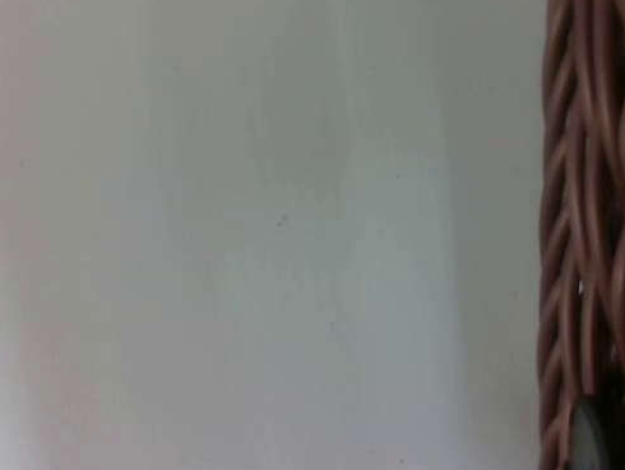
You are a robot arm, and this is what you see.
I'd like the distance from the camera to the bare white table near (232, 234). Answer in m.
Around 0.227 m
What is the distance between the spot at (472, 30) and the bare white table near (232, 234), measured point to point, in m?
Around 0.102 m
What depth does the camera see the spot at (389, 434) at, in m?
Around 0.255 m
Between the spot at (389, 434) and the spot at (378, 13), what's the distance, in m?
Around 0.134 m
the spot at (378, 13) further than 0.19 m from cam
Yep
